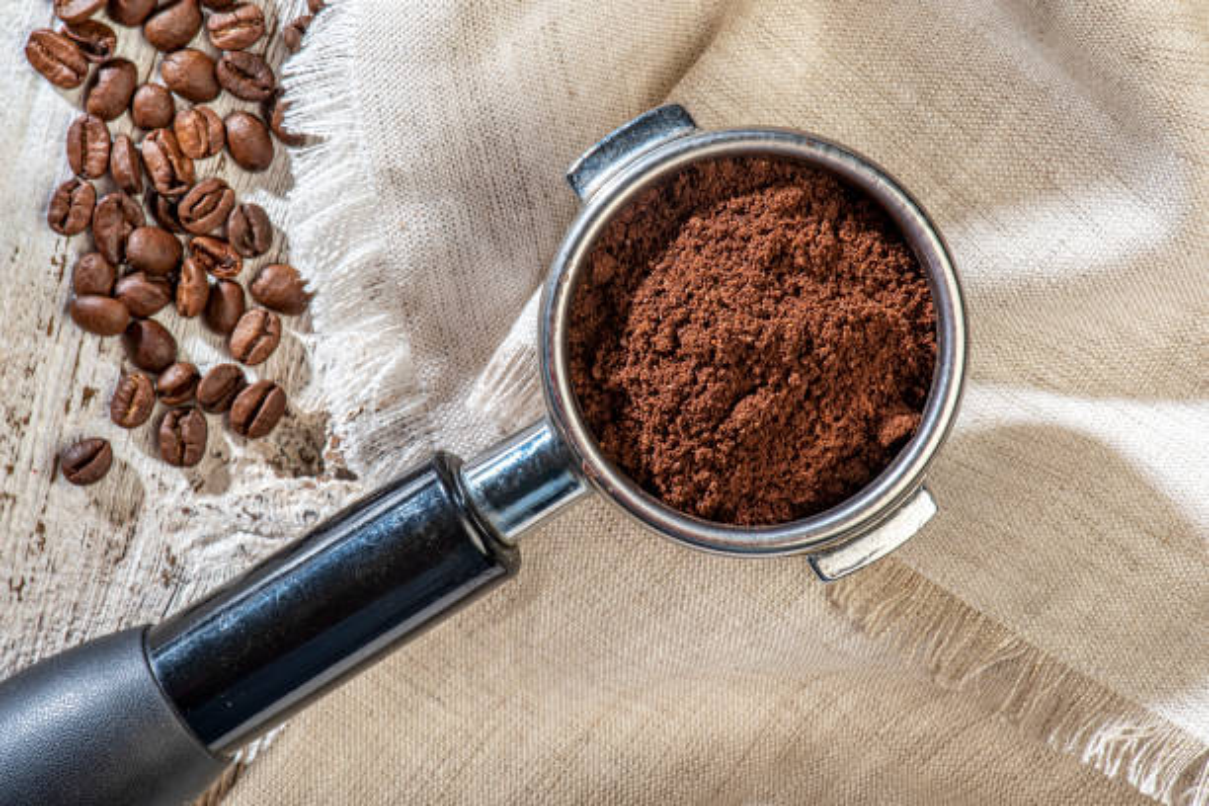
1. Compare the roasted coffee bean @ column 115, row 224 with the mound of ground coffee @ column 751, row 340: which one is closer to the camera?
A. the roasted coffee bean B. the mound of ground coffee
B
2. Which is the closer of the two, the spot at pixel column 484, row 111 or the spot at pixel column 289, row 567?
A. the spot at pixel column 289, row 567 B. the spot at pixel column 484, row 111
A
3. Estimate the true distance between the roasted coffee bean @ column 115, row 224 and the mound of ground coffee @ column 751, row 340.
A. 140 mm B. 214 mm
A
4. At what distance from the camera does the spot at pixel column 85, row 490 appear?
A. 973 mm B. 1725 mm C. 309 mm D. 549 mm
C
5. Estimate the distance that separates the spot at pixel column 745, row 609 and the spot at pixel column 289, row 567.
A. 145 mm B. 85 mm C. 50 mm
B
6. From where this photo was taken, how far away is the spot at pixel column 745, row 609?
A. 290 mm B. 519 mm
A
7. The spot at pixel column 484, row 111 and the spot at pixel column 85, row 490: distance?
A. 105 mm B. 65 mm C. 41 mm D. 25 mm
A
